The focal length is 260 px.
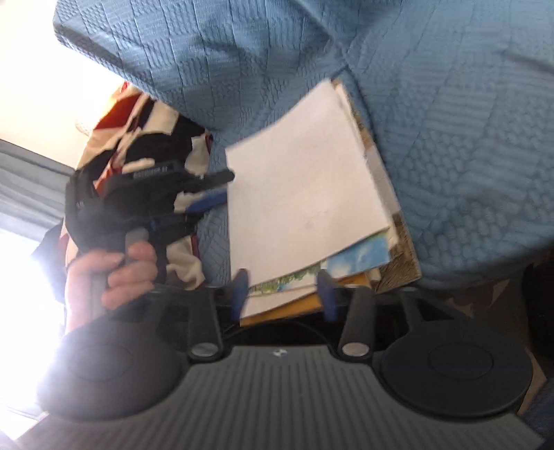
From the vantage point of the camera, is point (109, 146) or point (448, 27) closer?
point (448, 27)

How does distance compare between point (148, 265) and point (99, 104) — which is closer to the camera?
point (148, 265)

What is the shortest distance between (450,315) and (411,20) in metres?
0.39

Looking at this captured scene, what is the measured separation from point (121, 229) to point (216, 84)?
360mm

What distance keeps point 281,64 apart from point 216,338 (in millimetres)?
453

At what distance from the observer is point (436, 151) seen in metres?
0.20

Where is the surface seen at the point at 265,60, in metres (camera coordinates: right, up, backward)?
(-0.030, 0.282, -0.395)

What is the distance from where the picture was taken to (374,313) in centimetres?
7.6

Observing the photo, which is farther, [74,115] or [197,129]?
[74,115]

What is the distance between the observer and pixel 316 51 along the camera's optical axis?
36.1cm

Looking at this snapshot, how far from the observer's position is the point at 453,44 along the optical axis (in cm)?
19.7

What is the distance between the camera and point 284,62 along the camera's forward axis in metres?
0.39

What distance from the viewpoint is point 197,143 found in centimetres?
52.6

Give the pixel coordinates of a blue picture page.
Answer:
(360, 256)

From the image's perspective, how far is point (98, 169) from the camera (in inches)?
20.37

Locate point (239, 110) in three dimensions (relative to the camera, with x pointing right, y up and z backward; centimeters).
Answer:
(-8.8, 21.9, -48.0)

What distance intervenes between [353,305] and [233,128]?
0.47 metres

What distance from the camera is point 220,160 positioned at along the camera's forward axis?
0.46 metres
